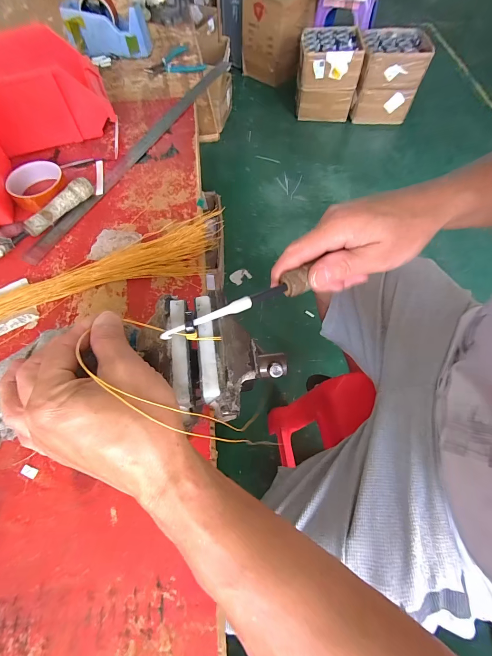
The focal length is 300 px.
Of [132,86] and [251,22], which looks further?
[251,22]

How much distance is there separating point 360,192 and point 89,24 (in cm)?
138.8

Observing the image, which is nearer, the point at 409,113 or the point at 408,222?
the point at 408,222

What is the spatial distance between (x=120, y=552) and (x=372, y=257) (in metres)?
0.334

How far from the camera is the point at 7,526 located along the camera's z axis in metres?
0.268

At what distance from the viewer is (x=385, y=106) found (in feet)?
6.047

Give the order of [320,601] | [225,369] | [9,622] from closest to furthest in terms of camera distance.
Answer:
[320,601]
[225,369]
[9,622]

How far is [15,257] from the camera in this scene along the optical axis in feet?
1.344

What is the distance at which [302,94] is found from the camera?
70.91 inches

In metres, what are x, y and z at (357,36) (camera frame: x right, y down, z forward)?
(0.646, -1.704, 1.740)

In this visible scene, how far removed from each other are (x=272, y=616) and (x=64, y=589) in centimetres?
21.3

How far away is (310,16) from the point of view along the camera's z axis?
1888 millimetres

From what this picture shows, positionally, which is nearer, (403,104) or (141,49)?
(141,49)

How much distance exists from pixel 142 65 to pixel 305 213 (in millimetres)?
958

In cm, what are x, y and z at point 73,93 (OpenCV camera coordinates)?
(-28.0, -38.0, 46.1)

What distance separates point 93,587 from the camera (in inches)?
9.90

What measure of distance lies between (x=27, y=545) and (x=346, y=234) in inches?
15.24

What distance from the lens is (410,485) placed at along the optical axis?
35.3cm

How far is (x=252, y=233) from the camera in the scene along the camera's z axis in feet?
4.802

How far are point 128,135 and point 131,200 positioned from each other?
7.02 inches

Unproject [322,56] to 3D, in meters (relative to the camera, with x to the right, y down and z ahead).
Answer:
(0.410, -1.481, 1.613)

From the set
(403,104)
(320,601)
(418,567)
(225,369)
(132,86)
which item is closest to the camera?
(320,601)

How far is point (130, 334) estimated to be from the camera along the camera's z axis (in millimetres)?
234
